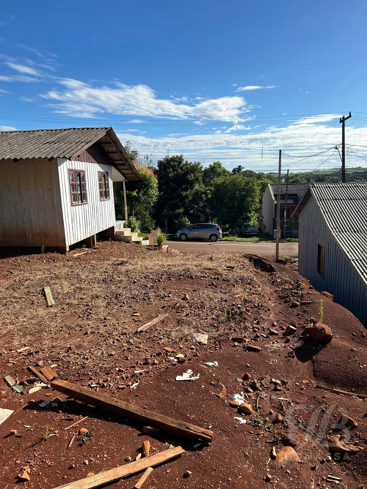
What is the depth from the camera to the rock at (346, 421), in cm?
370.7
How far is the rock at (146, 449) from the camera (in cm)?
328.5
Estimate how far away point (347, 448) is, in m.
3.395
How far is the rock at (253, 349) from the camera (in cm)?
564.8
